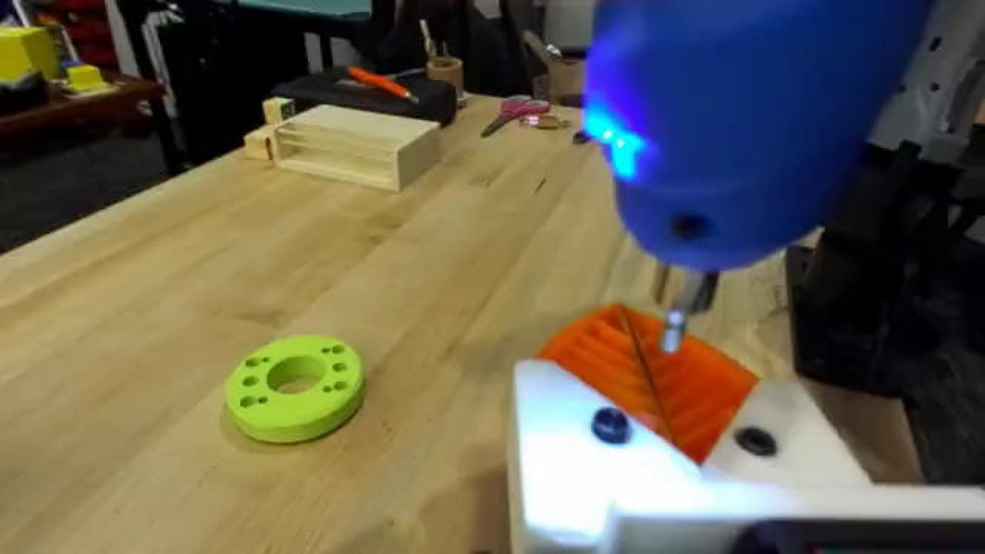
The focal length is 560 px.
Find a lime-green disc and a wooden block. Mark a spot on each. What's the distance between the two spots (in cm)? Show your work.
Lime-green disc: pixel (296, 385), depth ≈ 39.2 cm
Wooden block: pixel (367, 148), depth ≈ 67.6 cm
Difference in the image plane ≈ 23.4 cm
Depth difference = 67.6 - 39.2 = 28.4 cm
Distance = √(difference in the image plane² + depth difference²) = √(23.4² + 28.4²) = 36.8 cm
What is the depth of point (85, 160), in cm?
285.6
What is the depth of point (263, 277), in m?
0.509
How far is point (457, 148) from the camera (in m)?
0.793
